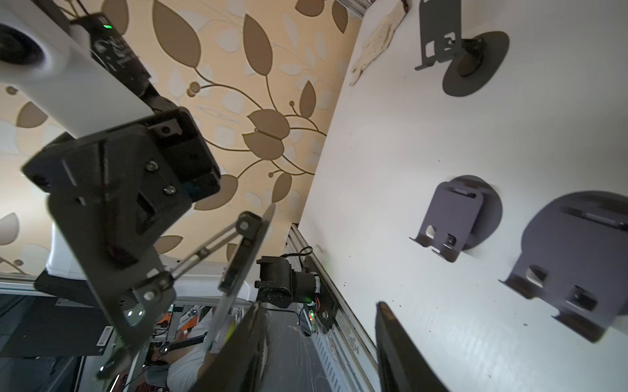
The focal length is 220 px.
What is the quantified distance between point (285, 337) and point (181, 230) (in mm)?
444

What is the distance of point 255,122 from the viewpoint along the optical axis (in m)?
0.708

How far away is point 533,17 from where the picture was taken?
24.9 cm

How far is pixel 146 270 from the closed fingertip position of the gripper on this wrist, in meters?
0.114

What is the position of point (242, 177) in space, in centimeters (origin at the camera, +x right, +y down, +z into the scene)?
(-25.1, -4.5, 72.8)

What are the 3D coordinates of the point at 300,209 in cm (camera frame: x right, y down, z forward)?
(-6.9, 6.0, 82.3)

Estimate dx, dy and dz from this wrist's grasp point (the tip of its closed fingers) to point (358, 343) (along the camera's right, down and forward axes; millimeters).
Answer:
(66, 188, 276)

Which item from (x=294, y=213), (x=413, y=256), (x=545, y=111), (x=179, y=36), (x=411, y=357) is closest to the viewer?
(x=411, y=357)

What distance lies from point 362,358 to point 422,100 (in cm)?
41.1

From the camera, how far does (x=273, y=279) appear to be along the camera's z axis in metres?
0.465

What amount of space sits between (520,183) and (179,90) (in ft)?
2.536

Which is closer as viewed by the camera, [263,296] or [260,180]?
[263,296]

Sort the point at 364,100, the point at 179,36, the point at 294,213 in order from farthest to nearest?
the point at 294,213, the point at 179,36, the point at 364,100

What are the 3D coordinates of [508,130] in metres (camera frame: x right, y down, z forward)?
(0.212, -0.065, 0.246)

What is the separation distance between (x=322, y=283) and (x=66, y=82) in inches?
19.12

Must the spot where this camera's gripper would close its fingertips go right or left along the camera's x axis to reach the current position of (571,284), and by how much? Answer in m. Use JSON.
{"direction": "right", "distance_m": 0.190}

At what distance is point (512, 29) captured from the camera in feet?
0.876

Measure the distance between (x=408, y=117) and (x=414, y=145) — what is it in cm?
6.1

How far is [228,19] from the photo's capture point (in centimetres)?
63.4

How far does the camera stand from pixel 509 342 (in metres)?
0.204

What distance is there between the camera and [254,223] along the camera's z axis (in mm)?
136

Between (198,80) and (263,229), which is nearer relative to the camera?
(263,229)

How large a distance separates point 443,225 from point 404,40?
1.290 ft

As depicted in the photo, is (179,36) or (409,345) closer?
(409,345)

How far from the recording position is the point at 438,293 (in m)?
0.274

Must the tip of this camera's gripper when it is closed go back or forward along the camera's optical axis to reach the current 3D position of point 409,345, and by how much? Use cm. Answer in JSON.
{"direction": "back", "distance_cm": 2.4}

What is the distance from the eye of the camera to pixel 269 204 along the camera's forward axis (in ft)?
2.540
